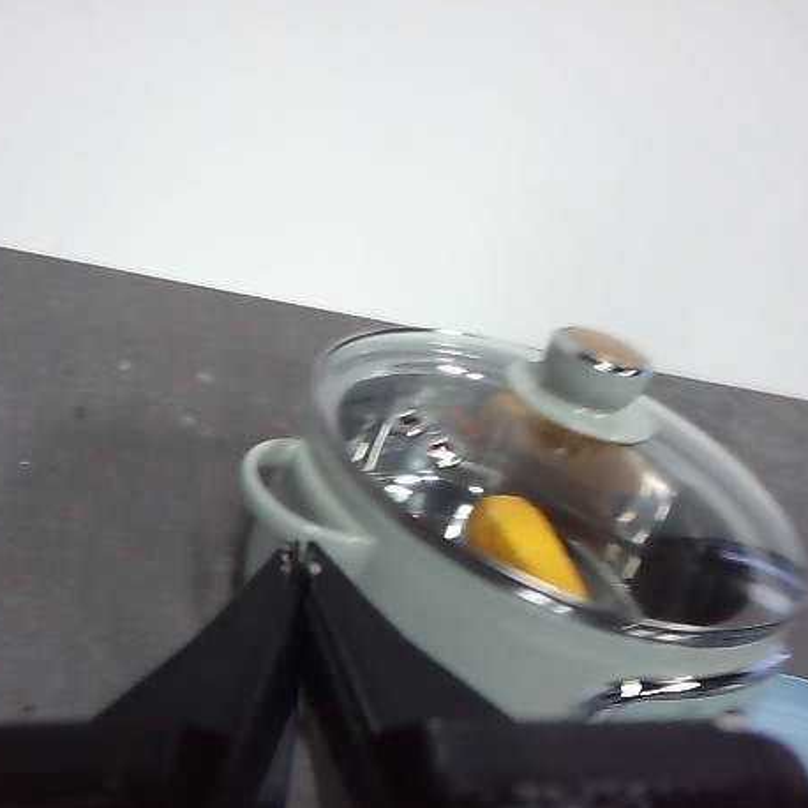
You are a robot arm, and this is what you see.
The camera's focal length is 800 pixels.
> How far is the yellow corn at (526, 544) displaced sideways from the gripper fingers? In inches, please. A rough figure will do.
5 in to the right
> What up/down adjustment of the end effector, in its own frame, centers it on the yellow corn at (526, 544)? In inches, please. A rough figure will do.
5 in down
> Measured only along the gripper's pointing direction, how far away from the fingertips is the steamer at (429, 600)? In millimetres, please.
139 mm
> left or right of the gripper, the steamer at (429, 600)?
right
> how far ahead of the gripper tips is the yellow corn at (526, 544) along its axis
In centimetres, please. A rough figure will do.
24 cm
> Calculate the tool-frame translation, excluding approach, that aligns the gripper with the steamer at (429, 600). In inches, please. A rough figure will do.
2 in to the right, 4 in down
